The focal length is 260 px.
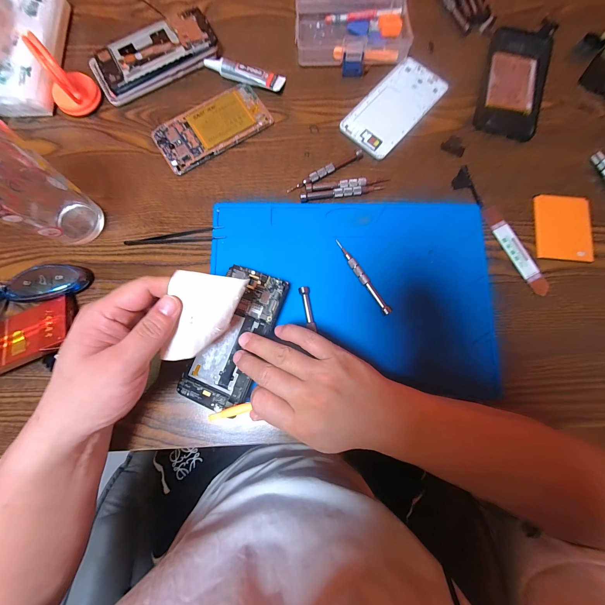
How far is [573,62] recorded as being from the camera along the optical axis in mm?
363

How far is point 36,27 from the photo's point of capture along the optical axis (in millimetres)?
330

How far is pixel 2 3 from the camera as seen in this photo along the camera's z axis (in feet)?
1.047

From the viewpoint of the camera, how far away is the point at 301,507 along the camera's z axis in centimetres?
32.9

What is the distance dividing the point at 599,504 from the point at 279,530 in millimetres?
297

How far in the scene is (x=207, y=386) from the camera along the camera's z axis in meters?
0.272

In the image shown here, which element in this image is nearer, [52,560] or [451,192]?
[52,560]

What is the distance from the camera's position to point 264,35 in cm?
36.9

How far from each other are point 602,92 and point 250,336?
1.856ft

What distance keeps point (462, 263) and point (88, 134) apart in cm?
49.5

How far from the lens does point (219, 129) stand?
33.1 centimetres

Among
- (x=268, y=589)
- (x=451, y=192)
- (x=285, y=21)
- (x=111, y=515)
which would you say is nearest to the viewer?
(x=268, y=589)

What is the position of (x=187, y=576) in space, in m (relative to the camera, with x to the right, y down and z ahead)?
(-0.107, 0.254, 0.245)

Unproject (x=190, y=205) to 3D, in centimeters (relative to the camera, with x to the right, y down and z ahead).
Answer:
(-13.7, -11.9, 32.3)

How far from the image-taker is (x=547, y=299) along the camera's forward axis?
11.95 inches

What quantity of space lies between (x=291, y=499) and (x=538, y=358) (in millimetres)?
342

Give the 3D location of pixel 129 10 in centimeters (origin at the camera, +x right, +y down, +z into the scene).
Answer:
(-24.1, -40.7, 36.7)

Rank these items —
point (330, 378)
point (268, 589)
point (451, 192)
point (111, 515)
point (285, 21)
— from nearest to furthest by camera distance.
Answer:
1. point (330, 378)
2. point (268, 589)
3. point (451, 192)
4. point (285, 21)
5. point (111, 515)

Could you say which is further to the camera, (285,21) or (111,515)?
(111,515)

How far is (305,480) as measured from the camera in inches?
14.06

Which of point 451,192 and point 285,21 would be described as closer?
point 451,192

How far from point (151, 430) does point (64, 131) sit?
38.9 cm

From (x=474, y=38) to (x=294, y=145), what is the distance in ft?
0.979
